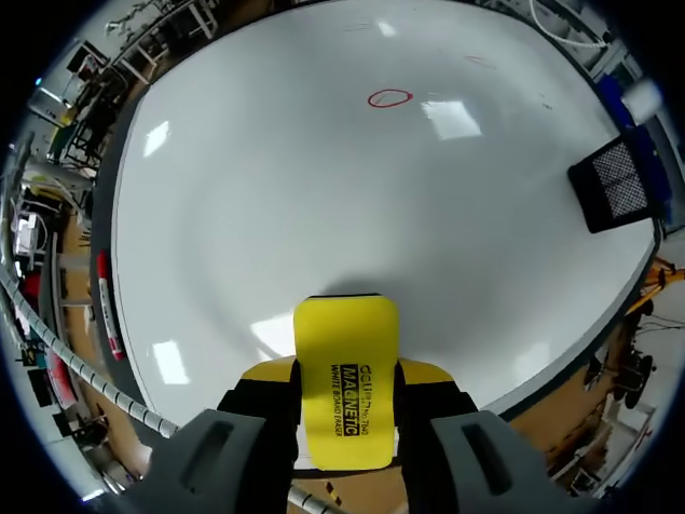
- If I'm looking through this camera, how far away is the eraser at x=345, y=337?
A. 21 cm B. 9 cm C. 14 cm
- B
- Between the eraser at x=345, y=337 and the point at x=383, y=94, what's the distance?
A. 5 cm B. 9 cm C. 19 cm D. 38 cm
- C
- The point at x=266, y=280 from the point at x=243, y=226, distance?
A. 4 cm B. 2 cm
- A
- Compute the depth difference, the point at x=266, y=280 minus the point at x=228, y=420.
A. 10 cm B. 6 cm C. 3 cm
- A
